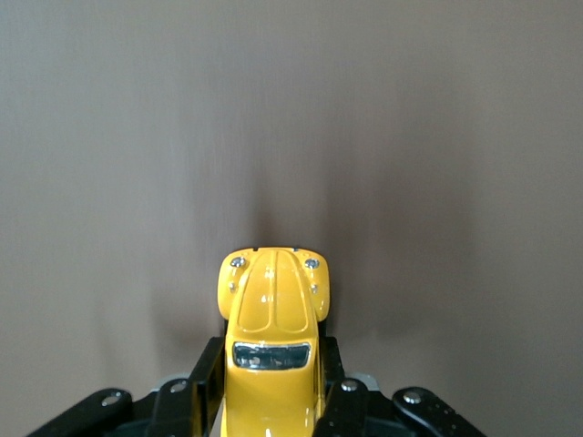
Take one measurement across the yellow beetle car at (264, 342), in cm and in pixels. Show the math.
Real size: about 3.5 cm
Edges: (225, 342), (317, 342)
Apparent size = 317 - 225 = 92 px
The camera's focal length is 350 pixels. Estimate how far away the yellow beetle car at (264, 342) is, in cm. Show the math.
Distance = focal length * real size / apparent size = 350 * 3.5 / 92 = 13.3 cm
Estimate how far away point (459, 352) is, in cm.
16.9
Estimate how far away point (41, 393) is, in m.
0.162
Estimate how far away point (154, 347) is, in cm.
16.3
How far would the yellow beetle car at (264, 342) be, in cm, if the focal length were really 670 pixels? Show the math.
Distance = focal length * real size / apparent size = 670 * 3.5 / 92 = 25.5 cm
